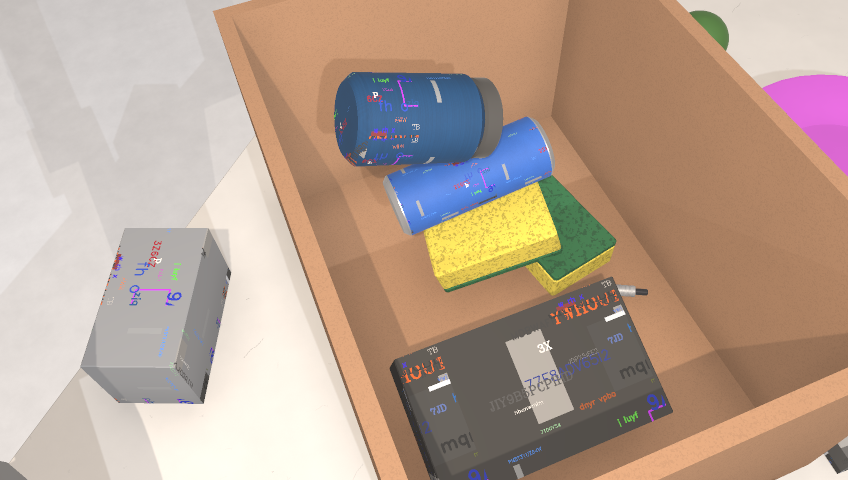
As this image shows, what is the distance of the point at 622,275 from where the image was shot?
0.617m

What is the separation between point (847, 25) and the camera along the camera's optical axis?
31.11 inches

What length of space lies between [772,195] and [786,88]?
32.7cm

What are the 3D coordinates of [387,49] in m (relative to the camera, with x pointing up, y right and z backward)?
(0.155, -0.030, -0.576)

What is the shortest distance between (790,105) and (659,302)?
27.3cm

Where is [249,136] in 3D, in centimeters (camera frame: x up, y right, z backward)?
(24.3, -41.0, -165.9)

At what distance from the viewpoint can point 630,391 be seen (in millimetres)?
487

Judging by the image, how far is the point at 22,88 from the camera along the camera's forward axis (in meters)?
1.783

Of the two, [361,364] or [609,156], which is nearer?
[361,364]

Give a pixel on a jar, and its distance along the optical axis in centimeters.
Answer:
(416,118), 48.3 centimeters

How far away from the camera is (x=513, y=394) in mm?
479

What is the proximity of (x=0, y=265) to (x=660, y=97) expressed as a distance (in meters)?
1.439

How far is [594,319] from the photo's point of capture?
0.497 m

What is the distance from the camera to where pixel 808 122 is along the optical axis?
70.5cm

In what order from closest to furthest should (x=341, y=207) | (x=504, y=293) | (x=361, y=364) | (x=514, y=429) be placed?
(x=361, y=364)
(x=514, y=429)
(x=504, y=293)
(x=341, y=207)

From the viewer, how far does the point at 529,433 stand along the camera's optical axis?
1.552 feet

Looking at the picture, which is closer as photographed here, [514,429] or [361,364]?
[361,364]

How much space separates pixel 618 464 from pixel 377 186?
1.083ft
